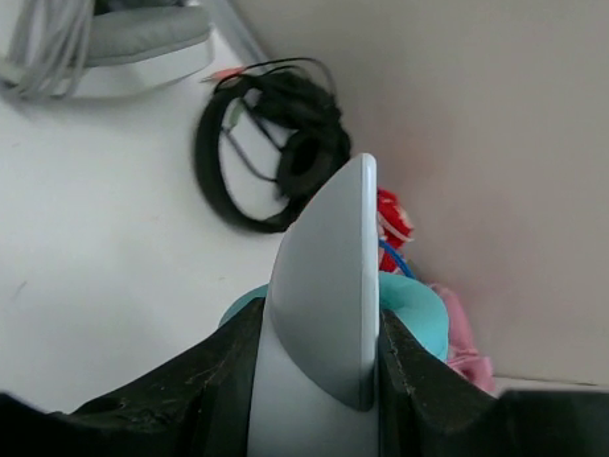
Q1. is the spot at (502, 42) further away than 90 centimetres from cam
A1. No.

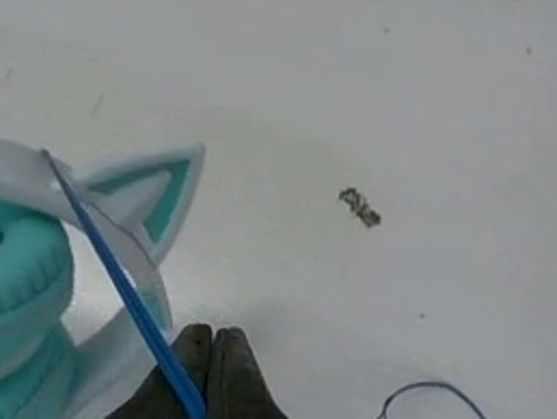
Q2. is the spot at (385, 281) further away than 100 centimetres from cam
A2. No.

